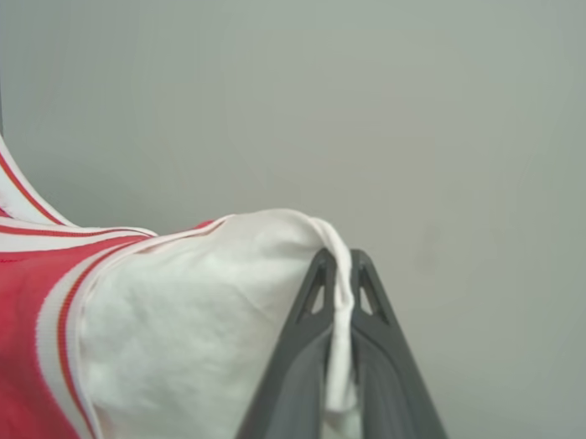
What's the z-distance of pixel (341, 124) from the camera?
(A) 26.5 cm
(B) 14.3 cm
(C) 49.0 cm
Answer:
(C) 49.0 cm
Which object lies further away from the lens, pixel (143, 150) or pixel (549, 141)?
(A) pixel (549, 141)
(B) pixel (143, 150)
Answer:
(B) pixel (143, 150)
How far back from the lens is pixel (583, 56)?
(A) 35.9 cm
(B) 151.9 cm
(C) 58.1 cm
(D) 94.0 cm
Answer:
(A) 35.9 cm
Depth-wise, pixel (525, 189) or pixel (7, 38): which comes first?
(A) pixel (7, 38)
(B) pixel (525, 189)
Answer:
(B) pixel (525, 189)
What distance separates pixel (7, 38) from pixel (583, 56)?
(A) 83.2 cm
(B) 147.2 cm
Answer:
(A) 83.2 cm
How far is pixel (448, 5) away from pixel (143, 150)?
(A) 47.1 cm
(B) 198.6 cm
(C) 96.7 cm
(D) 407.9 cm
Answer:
(A) 47.1 cm
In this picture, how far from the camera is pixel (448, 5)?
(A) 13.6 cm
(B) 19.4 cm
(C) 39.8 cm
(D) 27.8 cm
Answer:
(C) 39.8 cm
